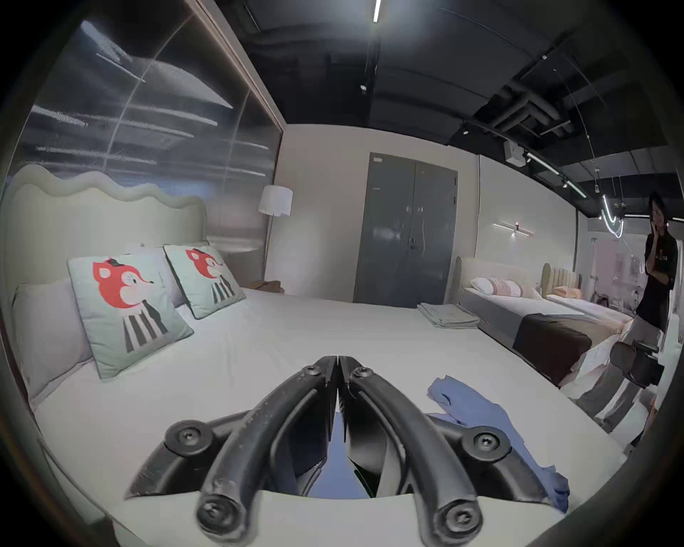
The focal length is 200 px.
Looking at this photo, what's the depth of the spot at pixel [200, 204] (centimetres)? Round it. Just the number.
123
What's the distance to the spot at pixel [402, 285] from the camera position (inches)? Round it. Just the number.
115
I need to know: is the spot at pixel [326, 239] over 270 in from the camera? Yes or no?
no
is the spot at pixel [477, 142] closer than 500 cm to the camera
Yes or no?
yes
